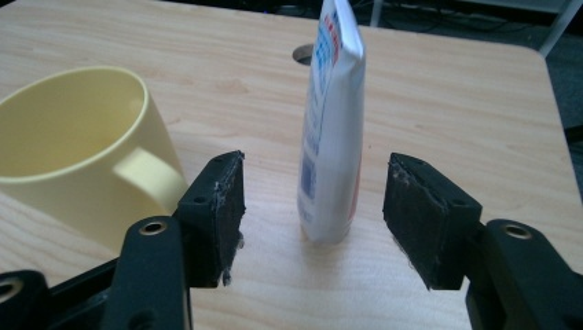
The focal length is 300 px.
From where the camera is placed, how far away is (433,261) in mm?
75

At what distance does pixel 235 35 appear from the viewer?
39.8 cm

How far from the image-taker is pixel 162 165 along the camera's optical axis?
0.141 metres

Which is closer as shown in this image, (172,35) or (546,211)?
(546,211)

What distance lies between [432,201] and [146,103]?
0.141 m

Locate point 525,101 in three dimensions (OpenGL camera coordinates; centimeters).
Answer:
(22.9, 6.2, -28.9)

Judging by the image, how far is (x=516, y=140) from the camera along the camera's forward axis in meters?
0.257

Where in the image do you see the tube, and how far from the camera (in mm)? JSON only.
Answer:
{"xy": [330, 129], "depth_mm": 123}

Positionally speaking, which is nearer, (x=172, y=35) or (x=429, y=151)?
(x=429, y=151)

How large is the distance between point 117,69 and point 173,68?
194 mm

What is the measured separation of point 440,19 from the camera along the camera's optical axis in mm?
1721

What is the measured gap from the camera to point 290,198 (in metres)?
0.232

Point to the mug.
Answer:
(79, 156)

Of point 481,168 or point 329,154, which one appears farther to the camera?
point 481,168

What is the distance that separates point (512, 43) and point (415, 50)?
5.340ft

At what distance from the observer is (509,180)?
23.2 cm

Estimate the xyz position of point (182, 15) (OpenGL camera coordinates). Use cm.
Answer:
(-16.3, 22.3, -44.5)

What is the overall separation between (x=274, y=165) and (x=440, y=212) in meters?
0.188

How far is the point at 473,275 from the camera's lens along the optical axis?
2.75 inches
